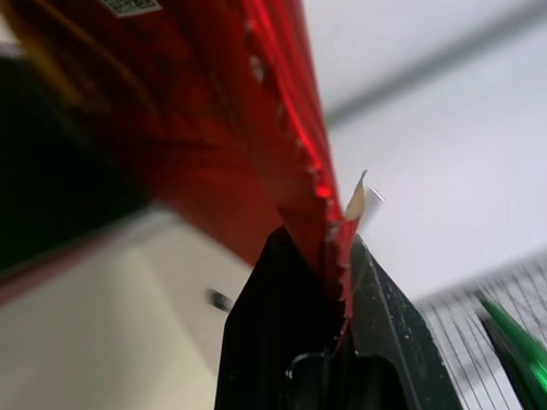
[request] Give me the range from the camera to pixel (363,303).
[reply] 6.8 cm
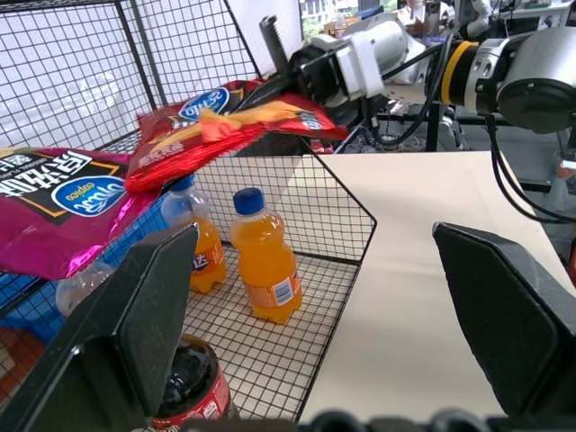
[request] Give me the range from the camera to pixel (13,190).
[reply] 19.3 cm
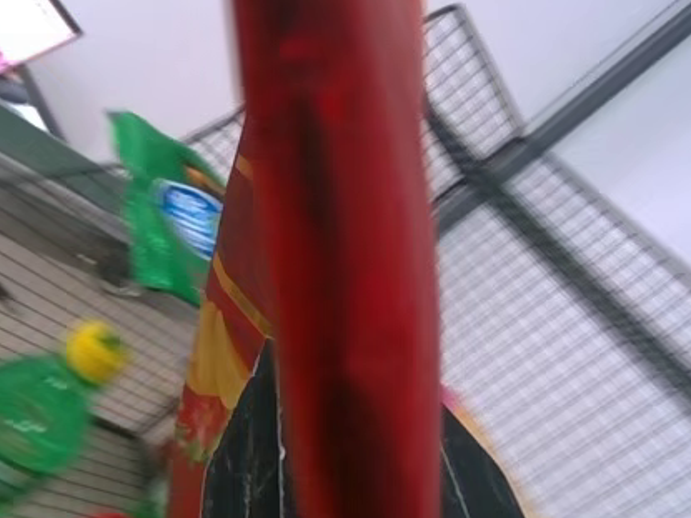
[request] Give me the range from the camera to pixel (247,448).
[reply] 7.4 cm
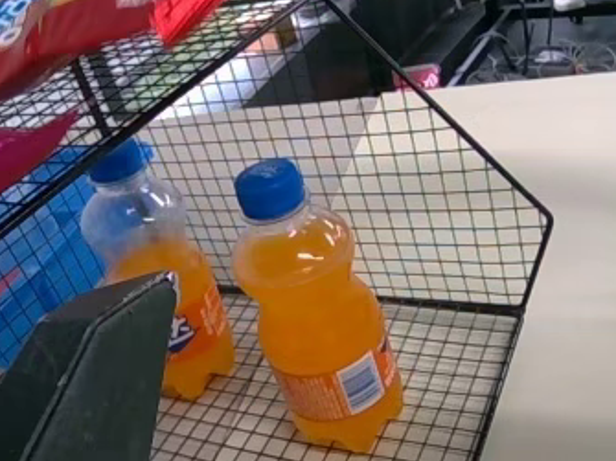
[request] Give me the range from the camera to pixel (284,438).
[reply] 37.9 cm
